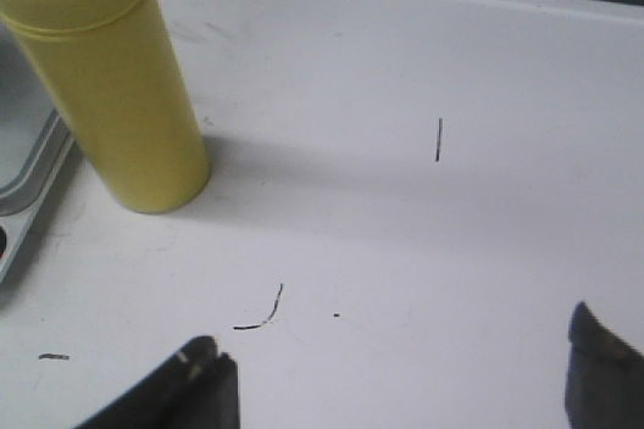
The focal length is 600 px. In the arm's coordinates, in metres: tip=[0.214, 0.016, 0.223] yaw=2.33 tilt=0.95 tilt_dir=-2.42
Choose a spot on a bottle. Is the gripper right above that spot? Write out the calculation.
Bottle: at (79, 9)
Going straight down, the gripper lands: below the picture
Offset right in the picture: about -0.120 m
Offset up in the picture: about 0.158 m
Picture right, in the arm's axes = (cos(yaw), sin(yaw)) = (cos(2.33), sin(2.33)) = (-0.688, 0.725)
Picture up, in the arm's axes = (-sin(yaw), cos(yaw)) = (-0.725, -0.688)
Move = offset right * picture right + offset up * picture up = -0.120 * (-0.688, 0.725) + 0.158 * (-0.725, -0.688) = (-0.032, -0.196) m
New position = tip + move = (0.214, 0.016) + (-0.032, -0.196) = (0.182, -0.180) m
Distance to move = sqrt((-0.032)^2 + (-0.196)^2) = 0.199 m
Lined up (within 0.02 m)? 0.199 >= 0.02, so no
